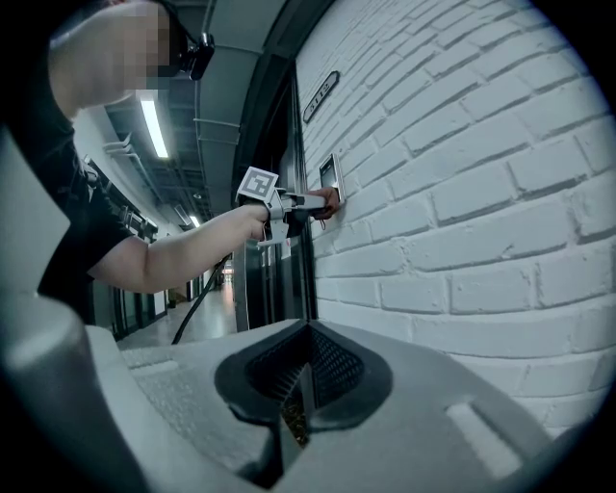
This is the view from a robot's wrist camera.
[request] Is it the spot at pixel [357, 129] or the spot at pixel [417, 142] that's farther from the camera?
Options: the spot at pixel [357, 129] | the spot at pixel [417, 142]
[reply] the spot at pixel [357, 129]
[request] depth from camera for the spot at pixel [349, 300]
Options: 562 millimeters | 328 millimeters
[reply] 328 millimeters
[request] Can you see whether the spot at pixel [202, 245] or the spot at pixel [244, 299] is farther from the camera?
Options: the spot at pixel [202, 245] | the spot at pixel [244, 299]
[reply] the spot at pixel [244, 299]
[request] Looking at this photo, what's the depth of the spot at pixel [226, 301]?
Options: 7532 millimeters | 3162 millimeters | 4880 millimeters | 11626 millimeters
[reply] 3162 millimeters
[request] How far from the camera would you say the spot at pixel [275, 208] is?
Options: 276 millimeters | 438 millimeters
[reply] 276 millimeters
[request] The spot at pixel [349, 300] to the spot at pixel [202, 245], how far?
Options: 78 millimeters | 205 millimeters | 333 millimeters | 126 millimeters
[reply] 333 millimeters
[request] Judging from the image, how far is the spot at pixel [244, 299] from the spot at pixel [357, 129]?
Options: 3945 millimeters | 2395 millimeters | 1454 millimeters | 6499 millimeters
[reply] 2395 millimeters
